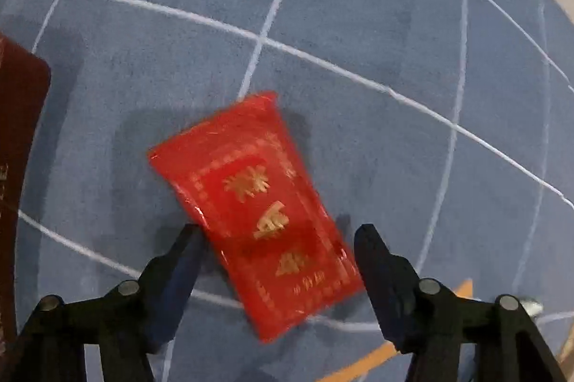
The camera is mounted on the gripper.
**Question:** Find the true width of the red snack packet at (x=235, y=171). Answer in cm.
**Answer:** roughly 5.0 cm

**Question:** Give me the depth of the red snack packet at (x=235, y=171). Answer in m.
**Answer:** roughly 0.120 m

